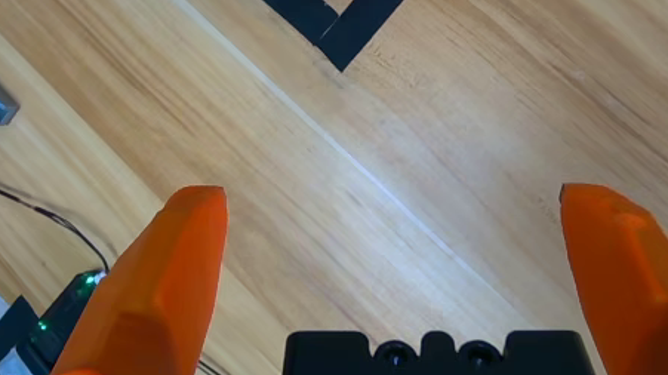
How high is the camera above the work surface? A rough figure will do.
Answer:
28 cm
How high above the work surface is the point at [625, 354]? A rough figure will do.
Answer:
16 cm
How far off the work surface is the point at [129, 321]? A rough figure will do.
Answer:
20 cm
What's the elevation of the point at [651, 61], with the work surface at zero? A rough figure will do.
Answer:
0 cm
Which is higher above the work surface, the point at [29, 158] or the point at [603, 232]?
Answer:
The point at [603, 232]
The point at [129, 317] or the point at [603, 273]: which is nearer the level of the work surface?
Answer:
The point at [603, 273]
